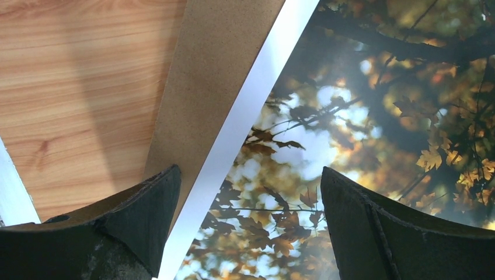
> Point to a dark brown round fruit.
This image doesn't seem to have a dark brown round fruit in it.
